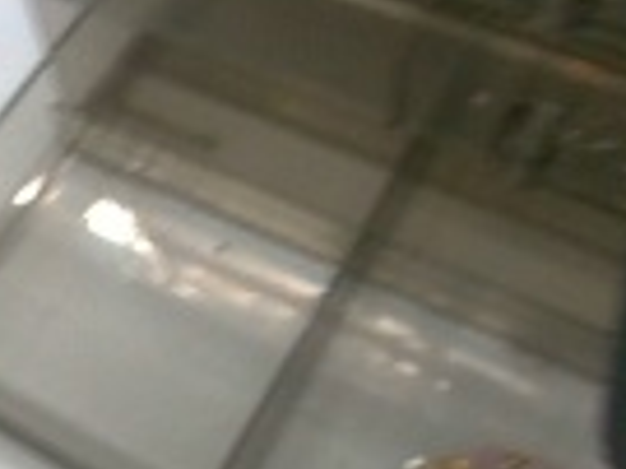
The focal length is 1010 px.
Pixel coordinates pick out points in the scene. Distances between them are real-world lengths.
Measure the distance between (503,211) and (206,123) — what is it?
0.224ft

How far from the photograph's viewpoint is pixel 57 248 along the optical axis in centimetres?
21.3

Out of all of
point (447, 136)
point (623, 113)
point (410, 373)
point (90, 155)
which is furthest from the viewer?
point (90, 155)

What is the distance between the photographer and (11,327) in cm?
20.3

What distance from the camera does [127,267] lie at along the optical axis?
0.689 ft

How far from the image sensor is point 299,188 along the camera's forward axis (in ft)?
0.722

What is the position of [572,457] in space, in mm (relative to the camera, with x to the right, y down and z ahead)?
(46, 40, 187)

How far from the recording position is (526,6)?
146 millimetres

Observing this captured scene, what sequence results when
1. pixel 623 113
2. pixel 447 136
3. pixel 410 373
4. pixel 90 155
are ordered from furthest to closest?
pixel 90 155, pixel 410 373, pixel 447 136, pixel 623 113

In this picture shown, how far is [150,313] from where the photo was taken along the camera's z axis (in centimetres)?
20.4

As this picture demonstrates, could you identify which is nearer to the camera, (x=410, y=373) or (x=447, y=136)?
(x=447, y=136)

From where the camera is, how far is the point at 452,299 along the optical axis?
0.671 feet

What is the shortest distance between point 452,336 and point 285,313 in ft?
0.108

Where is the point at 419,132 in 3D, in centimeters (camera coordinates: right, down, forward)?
(1.8, -1.7, 17.7)

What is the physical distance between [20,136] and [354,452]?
0.094m

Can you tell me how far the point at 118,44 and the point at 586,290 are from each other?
111mm

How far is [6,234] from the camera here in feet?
0.702

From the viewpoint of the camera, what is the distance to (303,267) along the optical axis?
209 mm

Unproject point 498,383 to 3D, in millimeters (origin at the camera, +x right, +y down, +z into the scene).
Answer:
(34, 28, 195)

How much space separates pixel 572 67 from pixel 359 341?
0.074 meters

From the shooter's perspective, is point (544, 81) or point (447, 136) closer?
point (544, 81)

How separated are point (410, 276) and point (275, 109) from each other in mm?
51

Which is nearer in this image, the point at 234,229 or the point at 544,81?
the point at 544,81
